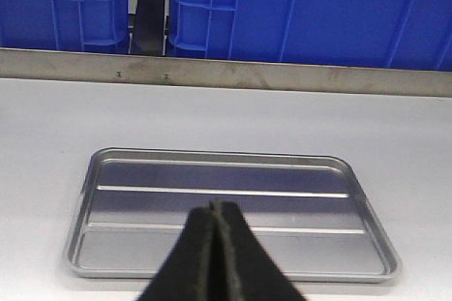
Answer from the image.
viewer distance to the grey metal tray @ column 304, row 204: 40.4 cm
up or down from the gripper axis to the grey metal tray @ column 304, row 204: down
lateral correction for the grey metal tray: right
